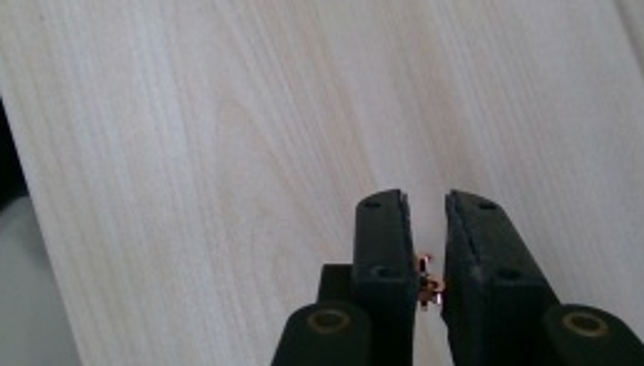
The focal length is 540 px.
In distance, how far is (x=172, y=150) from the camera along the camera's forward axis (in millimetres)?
176

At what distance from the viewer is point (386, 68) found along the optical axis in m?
0.168

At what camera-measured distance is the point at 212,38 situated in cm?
17.6

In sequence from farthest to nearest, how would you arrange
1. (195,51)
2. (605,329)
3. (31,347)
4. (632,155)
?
(31,347)
(195,51)
(632,155)
(605,329)

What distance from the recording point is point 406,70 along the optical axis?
6.56 inches

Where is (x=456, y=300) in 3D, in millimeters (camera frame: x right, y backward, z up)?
(23, -89, -20)

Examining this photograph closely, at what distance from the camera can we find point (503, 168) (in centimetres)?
16.1

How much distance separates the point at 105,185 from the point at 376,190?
0.282 feet

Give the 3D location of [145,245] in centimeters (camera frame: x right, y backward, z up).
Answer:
(-5.5, -17.5, -2.0)

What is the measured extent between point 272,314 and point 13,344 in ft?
0.569

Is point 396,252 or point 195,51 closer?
point 396,252

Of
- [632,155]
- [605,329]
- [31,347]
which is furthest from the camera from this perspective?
[31,347]

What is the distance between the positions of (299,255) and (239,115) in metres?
0.048

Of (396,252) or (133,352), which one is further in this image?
(133,352)

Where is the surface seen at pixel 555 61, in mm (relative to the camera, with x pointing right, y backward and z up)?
(72, -160, 37)

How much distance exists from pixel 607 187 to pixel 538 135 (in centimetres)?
2.6

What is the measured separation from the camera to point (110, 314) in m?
0.175

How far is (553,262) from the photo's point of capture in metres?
0.157

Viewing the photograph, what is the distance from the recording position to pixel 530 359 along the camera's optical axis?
71mm

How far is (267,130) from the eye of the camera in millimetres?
172

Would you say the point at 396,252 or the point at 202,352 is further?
the point at 202,352

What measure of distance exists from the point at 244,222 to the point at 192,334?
39 millimetres

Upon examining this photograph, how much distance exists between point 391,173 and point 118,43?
9.7 centimetres
